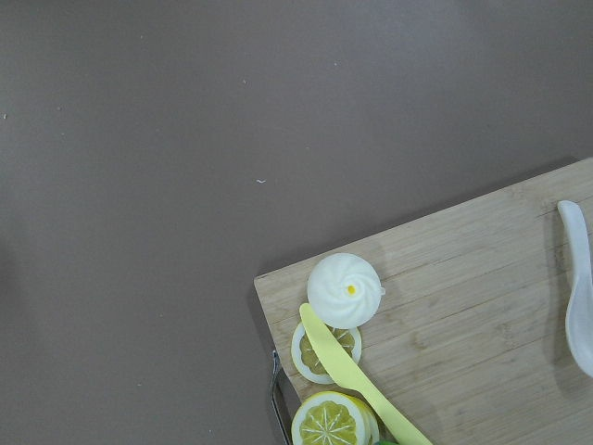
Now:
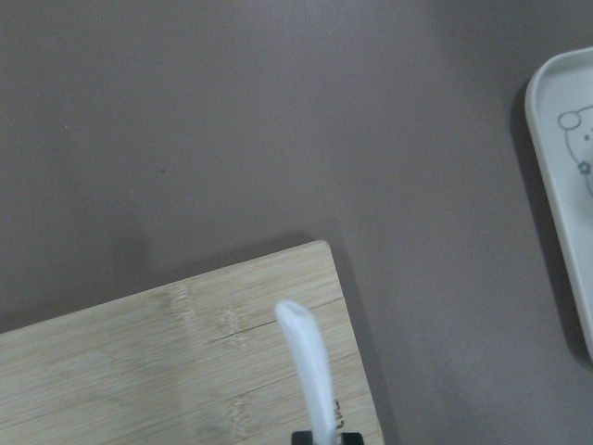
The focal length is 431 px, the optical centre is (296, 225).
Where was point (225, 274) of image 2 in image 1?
[541, 178]
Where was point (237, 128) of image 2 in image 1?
[526, 97]
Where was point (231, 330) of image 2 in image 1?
[548, 209]
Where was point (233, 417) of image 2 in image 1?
[556, 259]
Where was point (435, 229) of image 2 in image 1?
out of view
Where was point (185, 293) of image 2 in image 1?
[520, 189]
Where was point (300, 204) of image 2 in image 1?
[568, 139]
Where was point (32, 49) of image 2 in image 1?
[414, 64]
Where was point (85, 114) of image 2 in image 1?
[445, 97]
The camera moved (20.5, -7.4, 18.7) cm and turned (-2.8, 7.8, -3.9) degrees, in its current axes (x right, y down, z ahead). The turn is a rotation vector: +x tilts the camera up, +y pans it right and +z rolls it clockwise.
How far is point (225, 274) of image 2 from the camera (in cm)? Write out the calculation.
Match in image 1: (541, 178)
Lens distortion: small
With the camera's turn undone = (541, 178) rotated by (2.8, -7.8, 3.9) degrees = (473, 174)
Parallax in x = 473 - 225 = 248 px
Pixels from centre = 473 - 296 = 177 px
Depth = (focal length · move right - pixels from centre · move ahead) / parallax = (431 · 20.5 - 177 · 18.7) / 248 = (8835.5 - 3309.9) / 248 = 5525.6 / 248 = 22.3 cm
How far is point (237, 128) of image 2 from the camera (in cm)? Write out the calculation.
Match in image 1: (526, 97)
Lens distortion: small
With the camera's turn undone = (526, 97) rotated by (2.8, -7.8, 3.9) degrees = (466, 96)
Parallax in x = 466 - 237 = 229 px
Pixels from centre = 466 - 296 = 170 px
Depth = (focal length · move right - pixels from centre · move ahead) / parallax = (431 · 20.5 - 170 · 18.7) / 229 = (8835.5 - 3179) / 229 = 5656.5 / 229 = 24.7 cm
